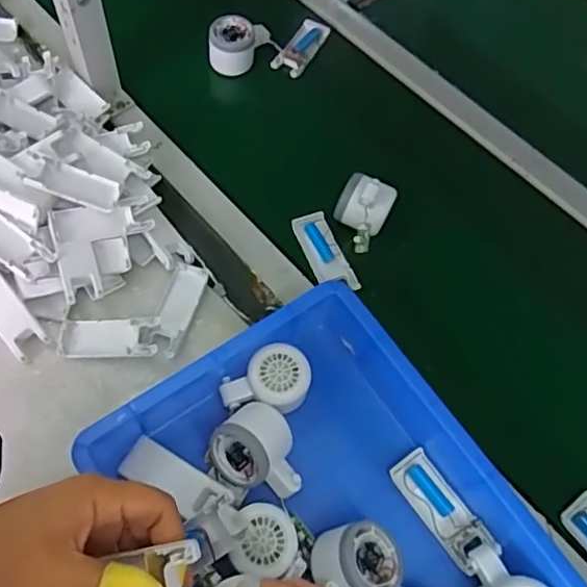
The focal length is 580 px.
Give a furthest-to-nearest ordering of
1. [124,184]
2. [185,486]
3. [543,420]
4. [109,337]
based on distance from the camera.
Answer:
1. [543,420]
2. [124,184]
3. [109,337]
4. [185,486]

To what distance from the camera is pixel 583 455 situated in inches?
30.71

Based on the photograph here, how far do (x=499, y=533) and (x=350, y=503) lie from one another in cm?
12.7

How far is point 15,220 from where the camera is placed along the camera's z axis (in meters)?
0.57

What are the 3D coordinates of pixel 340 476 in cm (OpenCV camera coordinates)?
(4.3, 17.1, 55.5)

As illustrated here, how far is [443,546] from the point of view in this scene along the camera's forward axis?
0.52 metres

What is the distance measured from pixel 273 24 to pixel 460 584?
0.74m

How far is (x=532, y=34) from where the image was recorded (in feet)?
2.65

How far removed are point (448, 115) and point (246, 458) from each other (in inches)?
20.96

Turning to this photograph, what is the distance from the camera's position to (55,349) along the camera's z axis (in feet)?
1.86

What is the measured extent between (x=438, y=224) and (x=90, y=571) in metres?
0.69

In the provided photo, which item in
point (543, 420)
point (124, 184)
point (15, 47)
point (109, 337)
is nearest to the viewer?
point (109, 337)

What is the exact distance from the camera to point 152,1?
0.88 m

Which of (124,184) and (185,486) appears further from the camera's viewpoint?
(124,184)

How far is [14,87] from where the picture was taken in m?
0.65

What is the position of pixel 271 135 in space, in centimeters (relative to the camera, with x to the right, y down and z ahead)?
(-3.2, -21.9, 79.8)

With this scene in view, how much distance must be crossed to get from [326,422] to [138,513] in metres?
0.30

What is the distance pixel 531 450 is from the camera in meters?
0.81

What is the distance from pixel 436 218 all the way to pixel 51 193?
525 mm

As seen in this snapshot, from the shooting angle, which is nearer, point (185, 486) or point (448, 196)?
point (185, 486)

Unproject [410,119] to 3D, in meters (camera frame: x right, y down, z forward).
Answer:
(0.154, -0.233, 0.787)

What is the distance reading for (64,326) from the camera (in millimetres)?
581

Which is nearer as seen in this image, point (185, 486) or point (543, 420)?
point (185, 486)
